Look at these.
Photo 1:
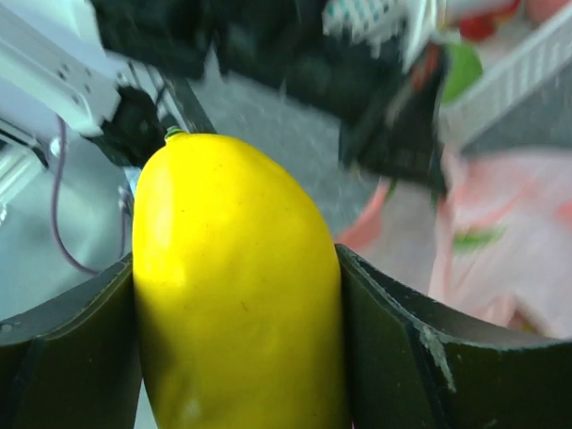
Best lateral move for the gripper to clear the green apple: left.
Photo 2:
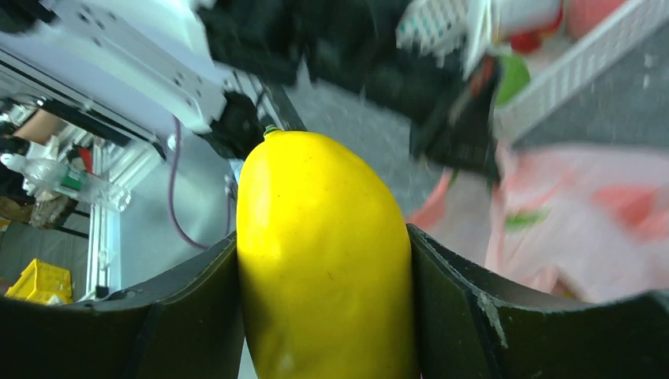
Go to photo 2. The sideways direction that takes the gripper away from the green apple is left.
